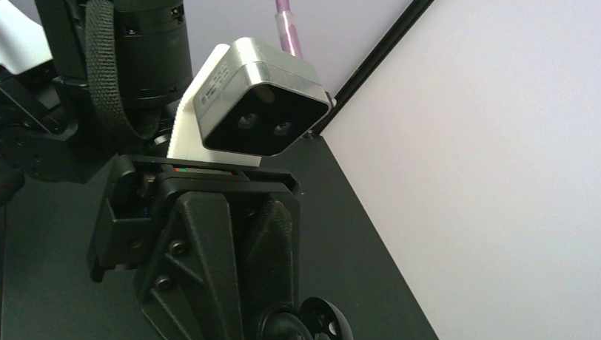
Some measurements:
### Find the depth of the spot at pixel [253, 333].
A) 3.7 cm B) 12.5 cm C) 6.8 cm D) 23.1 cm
B

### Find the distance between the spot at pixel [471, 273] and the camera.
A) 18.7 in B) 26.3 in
B

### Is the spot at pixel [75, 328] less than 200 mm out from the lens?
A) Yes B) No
B

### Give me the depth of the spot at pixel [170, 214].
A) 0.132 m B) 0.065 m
A

